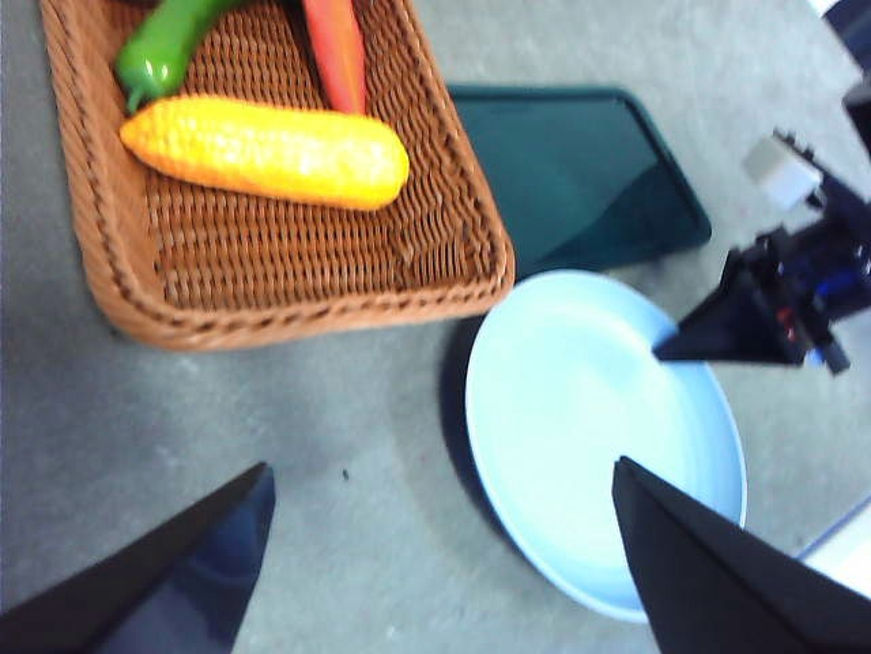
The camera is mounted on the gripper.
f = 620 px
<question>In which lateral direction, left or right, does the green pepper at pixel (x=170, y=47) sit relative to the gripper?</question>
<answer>Measured against the claw, the green pepper at pixel (x=170, y=47) lies left.</answer>
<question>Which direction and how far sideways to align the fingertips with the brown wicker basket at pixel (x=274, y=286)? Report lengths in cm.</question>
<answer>I need to move sideways to line up with the brown wicker basket at pixel (x=274, y=286), and the move is 8.9cm left.</answer>
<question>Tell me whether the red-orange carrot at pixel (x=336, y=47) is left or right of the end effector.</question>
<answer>To reach the red-orange carrot at pixel (x=336, y=47), the hand has to go left.</answer>
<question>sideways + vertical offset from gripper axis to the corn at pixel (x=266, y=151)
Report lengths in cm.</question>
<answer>Aligning the claw with the corn at pixel (x=266, y=151) in the gripper's own frame takes 8.8cm left and 4.6cm up.</answer>
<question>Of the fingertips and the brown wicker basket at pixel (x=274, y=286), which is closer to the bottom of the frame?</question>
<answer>The fingertips are closer to the bottom edge than the brown wicker basket at pixel (x=274, y=286).</answer>
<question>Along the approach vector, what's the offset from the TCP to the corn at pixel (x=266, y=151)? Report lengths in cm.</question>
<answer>Along the gripper's pointing direction, the corn at pixel (x=266, y=151) lies ahead of the fingertips by 20.5cm.</answer>
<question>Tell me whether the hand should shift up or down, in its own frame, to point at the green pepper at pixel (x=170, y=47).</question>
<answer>For pointing at the green pepper at pixel (x=170, y=47), the required vertical shift in the gripper frame is up.</answer>
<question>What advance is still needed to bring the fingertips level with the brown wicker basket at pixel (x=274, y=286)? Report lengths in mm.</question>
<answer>Looking down the gripper's axis, the fingertips are behind the brown wicker basket at pixel (x=274, y=286) by 200mm.</answer>
